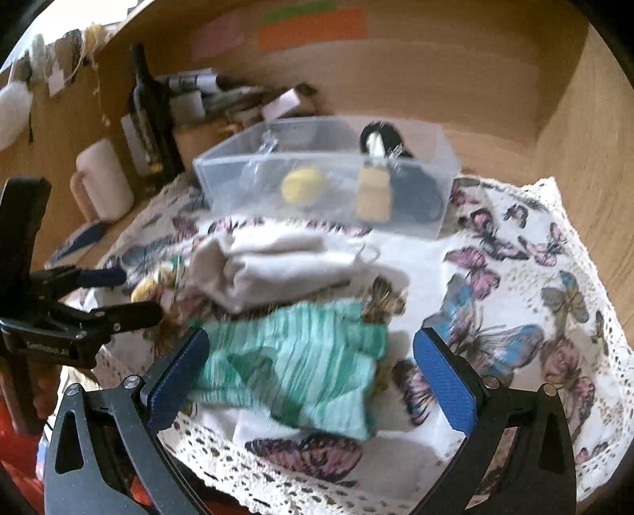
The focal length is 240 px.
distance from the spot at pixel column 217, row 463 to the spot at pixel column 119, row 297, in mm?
about 194 millimetres

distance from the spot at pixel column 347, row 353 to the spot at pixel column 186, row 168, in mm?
about 365 millimetres

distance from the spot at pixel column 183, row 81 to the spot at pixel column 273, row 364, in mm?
about 454 millimetres

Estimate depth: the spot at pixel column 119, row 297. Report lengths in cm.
about 19.4 centimetres

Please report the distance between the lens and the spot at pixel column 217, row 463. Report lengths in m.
about 0.088 metres

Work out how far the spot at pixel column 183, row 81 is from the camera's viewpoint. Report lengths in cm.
about 29.3 centimetres

